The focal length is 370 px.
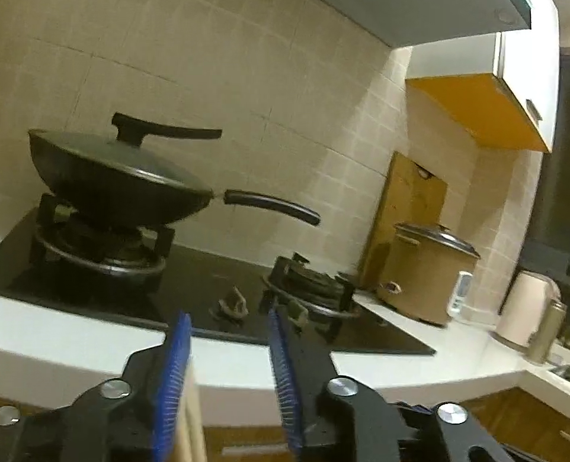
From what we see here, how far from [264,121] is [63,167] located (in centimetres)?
59.2

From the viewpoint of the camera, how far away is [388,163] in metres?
1.129

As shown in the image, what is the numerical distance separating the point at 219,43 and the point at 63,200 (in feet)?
1.797

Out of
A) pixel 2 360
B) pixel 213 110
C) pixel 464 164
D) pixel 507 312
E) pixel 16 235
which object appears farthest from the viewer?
pixel 464 164

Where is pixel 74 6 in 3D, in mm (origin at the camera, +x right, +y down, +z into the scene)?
(-450, -513, 603)

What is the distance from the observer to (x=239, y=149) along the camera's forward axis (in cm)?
88.3

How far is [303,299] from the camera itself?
0.663 meters

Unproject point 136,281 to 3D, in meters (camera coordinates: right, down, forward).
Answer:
(-0.197, 0.068, 0.456)

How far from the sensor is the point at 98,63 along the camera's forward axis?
2.196 ft

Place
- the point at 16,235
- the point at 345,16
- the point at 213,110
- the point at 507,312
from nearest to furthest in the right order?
the point at 16,235 < the point at 213,110 < the point at 345,16 < the point at 507,312

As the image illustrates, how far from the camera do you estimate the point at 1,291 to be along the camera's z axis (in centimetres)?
26.5

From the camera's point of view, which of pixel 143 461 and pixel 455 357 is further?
pixel 455 357

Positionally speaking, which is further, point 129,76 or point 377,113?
point 377,113

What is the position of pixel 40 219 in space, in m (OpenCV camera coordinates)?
(-0.375, -0.019, 0.471)

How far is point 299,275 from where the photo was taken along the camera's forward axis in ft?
2.342

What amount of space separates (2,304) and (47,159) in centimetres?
22.1

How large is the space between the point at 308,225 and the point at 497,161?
2.956 ft

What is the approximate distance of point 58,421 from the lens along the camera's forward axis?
0.212 feet

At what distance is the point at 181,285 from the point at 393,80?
945mm

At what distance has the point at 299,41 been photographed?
0.890 m

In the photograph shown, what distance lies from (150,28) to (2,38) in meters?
0.353

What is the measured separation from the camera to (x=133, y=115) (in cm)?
73.9

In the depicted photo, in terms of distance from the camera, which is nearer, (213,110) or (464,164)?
(213,110)
